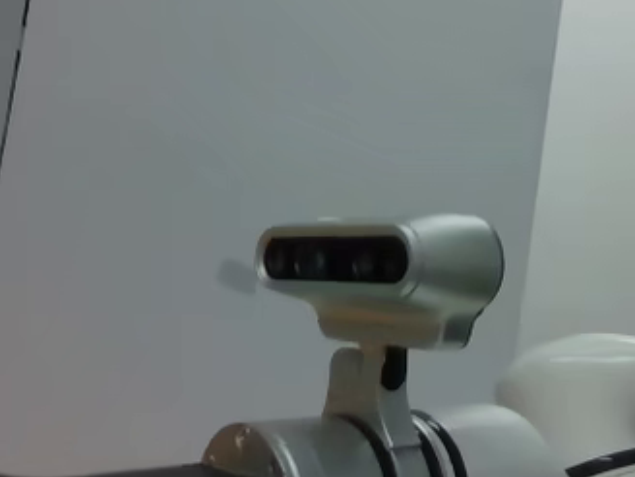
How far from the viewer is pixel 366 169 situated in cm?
86.3

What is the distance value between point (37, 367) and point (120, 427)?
7.9cm

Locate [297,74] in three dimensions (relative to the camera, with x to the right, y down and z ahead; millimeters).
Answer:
(-15, -123, 880)

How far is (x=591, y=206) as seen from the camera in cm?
250.0

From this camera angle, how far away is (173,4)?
0.90m

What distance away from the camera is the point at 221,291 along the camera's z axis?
86.9 cm

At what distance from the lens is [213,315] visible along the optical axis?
868mm

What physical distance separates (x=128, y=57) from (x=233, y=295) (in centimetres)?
20.4

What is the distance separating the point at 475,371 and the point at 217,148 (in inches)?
9.78

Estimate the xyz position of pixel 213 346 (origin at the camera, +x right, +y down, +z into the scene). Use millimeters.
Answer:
(-76, 79, 865)

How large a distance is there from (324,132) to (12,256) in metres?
0.26

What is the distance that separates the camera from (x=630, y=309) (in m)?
2.50

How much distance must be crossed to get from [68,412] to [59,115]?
0.23 meters

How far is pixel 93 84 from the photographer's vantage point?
904 millimetres

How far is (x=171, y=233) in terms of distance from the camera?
88.0 cm

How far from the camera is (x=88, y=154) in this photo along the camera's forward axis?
89.8 cm

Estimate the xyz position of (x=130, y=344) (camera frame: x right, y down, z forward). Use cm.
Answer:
(-13.9, 7.8, 87.5)

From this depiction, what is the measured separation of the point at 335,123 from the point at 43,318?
26.5 cm
